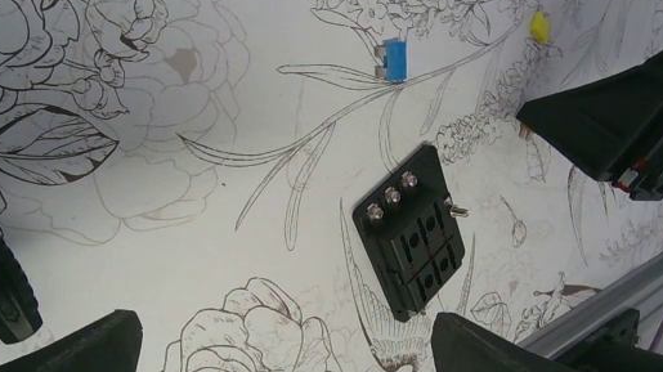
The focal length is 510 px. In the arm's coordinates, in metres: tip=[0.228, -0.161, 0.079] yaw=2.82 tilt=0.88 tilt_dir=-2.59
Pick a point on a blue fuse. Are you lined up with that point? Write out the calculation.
Blue fuse: at (393, 55)
Going straight down, the gripper lands at: (163, 268)
Offset right in the image ≈ 0.130 m
Offset up in the image ≈ 0.092 m
Image right, in the arm's axes = (cos(yaw), sin(yaw)) = (cos(2.82), sin(2.82)) = (-0.949, 0.316)
Image up, in the arm's axes = (-sin(yaw), cos(yaw)) = (-0.316, -0.949)
Move = offset right * image right + offset up * image up = 0.130 * (-0.949, 0.316) + 0.092 * (-0.316, -0.949) = (-0.152, -0.046) m
Goal = tip + move = (0.228, -0.161) + (-0.152, -0.046) = (0.076, -0.207) m
Distance to move = sqrt((-0.152)^2 + (-0.046)^2) = 0.159 m
Lined up (within 0.02 m)? 0.159 >= 0.02, so no
